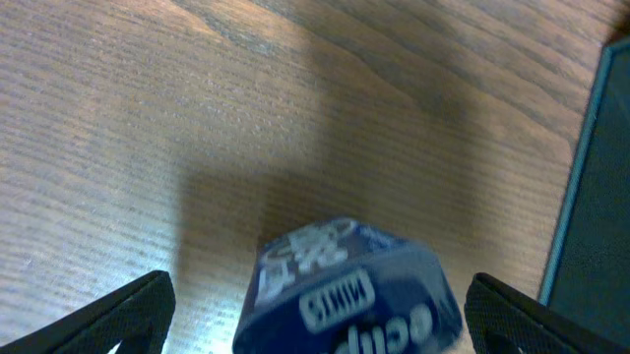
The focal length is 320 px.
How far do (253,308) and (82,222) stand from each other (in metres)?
0.097

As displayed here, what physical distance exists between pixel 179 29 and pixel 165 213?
74 millimetres

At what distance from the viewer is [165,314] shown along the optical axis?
9.4 centimetres

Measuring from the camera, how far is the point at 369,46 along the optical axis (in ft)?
0.457

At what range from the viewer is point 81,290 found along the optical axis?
0.387 feet

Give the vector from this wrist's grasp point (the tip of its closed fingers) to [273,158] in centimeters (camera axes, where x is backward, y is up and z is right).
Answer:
(-3.6, 4.1, -1.7)

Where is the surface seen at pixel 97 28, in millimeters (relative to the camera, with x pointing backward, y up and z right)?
(-124, 58, -86)

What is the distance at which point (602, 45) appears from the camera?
0.157 meters

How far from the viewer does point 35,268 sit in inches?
4.58

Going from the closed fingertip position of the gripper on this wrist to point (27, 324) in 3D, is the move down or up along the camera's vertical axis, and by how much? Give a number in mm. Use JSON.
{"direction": "down", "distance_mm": 20}

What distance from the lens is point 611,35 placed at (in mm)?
158

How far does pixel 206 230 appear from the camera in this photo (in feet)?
0.412

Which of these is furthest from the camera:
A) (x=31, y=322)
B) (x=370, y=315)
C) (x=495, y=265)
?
(x=495, y=265)

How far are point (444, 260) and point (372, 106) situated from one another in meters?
0.074

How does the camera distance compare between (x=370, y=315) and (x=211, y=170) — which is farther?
(x=211, y=170)

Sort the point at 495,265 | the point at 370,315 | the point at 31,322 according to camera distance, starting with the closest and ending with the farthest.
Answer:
the point at 370,315 < the point at 31,322 < the point at 495,265

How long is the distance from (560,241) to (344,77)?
0.404 ft

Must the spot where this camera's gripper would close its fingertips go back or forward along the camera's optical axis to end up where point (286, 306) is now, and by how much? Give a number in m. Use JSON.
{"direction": "back", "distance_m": 0.041}

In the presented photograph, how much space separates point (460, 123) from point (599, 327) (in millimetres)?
94

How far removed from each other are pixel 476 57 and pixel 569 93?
0.167 ft

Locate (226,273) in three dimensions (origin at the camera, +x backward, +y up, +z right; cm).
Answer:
(-12.6, -3.8, -3.6)

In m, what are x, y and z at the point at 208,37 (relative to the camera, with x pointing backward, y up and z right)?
(-0.130, 0.057, -0.045)

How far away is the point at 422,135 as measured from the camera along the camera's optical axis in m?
0.141

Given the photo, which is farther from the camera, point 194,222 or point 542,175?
point 542,175

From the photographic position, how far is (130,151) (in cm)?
12.3

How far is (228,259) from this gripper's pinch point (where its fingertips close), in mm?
46

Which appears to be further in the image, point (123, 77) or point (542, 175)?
point (542, 175)
